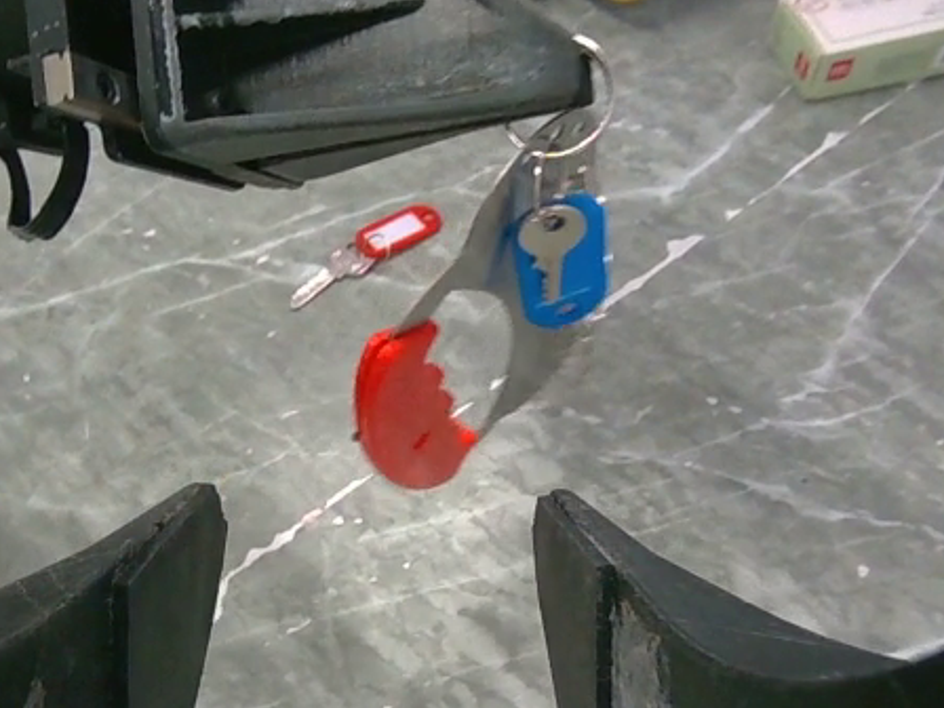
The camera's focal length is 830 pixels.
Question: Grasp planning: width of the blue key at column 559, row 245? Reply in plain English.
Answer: The width of the blue key at column 559, row 245 is 2 cm.

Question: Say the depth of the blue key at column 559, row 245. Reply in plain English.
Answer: From where the picture was taken, the blue key at column 559, row 245 is about 17 cm away.

